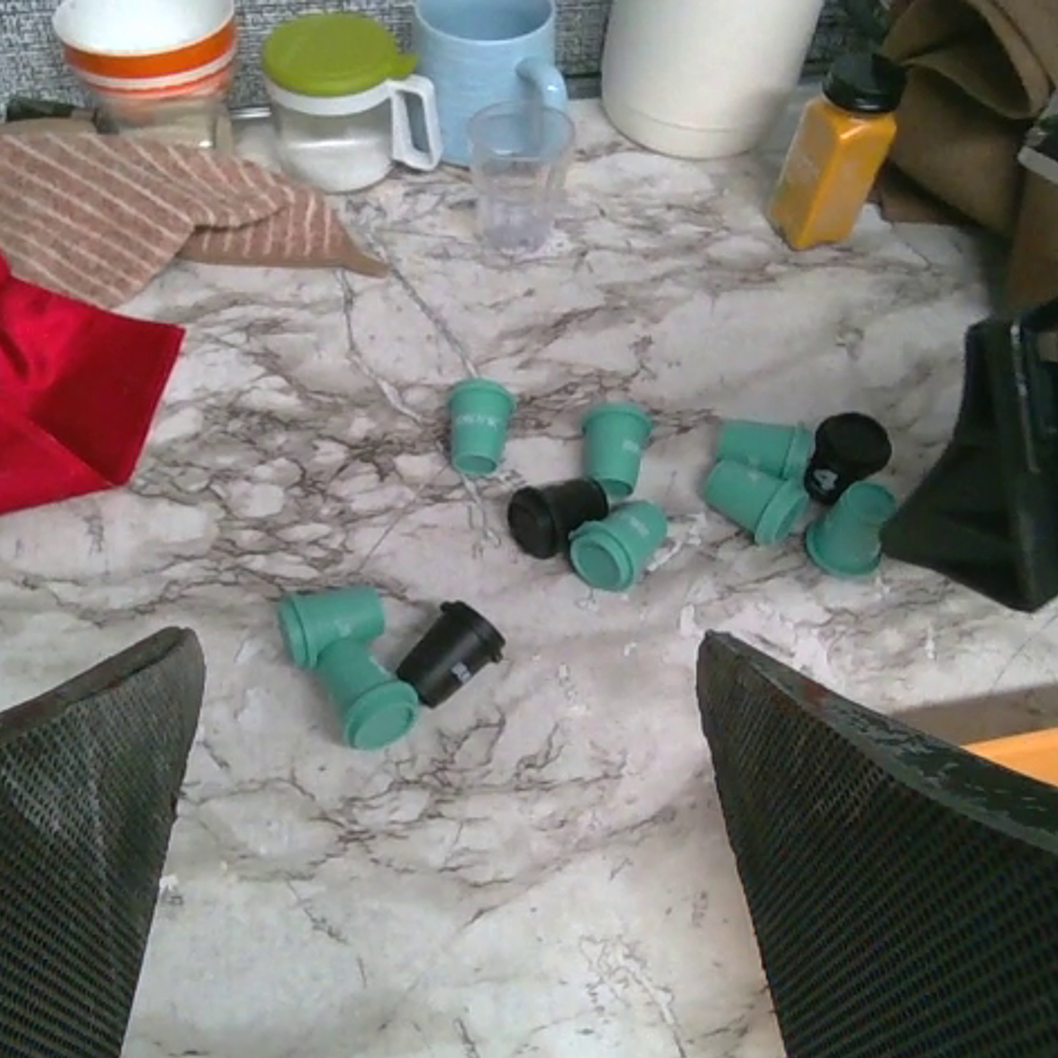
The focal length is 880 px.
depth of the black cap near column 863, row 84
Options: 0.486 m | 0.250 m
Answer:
0.486 m
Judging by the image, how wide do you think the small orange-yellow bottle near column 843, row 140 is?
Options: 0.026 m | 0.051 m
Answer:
0.051 m
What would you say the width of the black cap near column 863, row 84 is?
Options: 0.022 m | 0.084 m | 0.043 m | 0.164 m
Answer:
0.043 m
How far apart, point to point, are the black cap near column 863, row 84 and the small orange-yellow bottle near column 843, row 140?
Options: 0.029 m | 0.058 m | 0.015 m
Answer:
0.029 m
